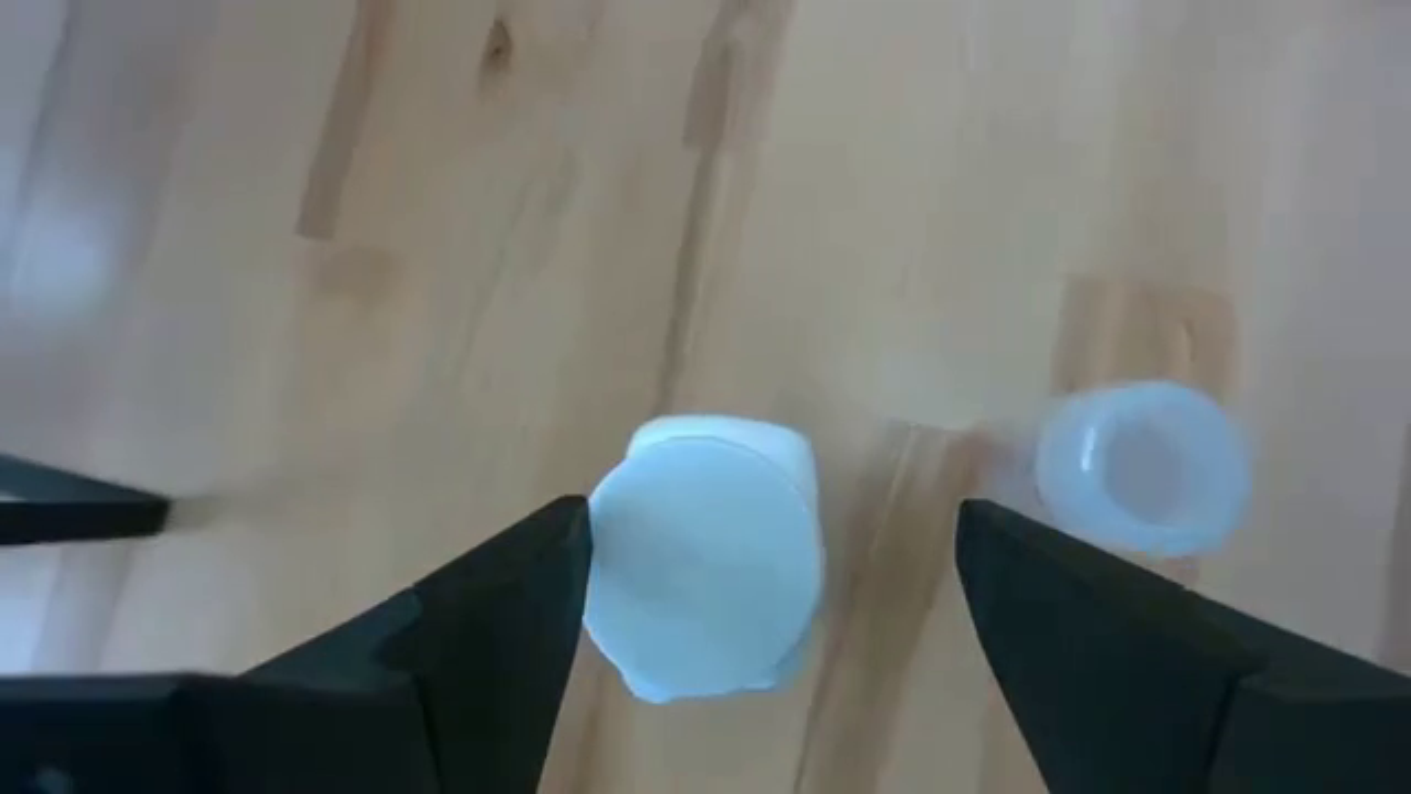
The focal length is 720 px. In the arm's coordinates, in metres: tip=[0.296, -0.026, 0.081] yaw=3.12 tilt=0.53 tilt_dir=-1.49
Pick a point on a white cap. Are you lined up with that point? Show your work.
White cap: pixel (706, 559)
Where the gripper would land: (777, 527)
Offset right in the image: about -0.011 m
Offset up in the image: about -0.005 m
Image right, in the arm's axes = (cos(yaw), sin(yaw)) = (cos(3.12), sin(3.12)) = (-1.000, 0.022)
Image up, in the arm's axes = (-sin(yaw), cos(yaw)) = (-0.022, -1.000)
Move = offset right * image right + offset up * image up = -0.011 * (-1.000, 0.022) + (-0.005) * (-0.022, -1.000) = (0.011, 0.005) m
Target = tip + move = (0.296, -0.026) + (0.011, 0.005) = (0.307, -0.021) m
Length of the move = sqrt(0.011^2 + 0.005^2) = 0.012 m
Lined up (within 0.02 m)? 0.012 < 0.02, so yes
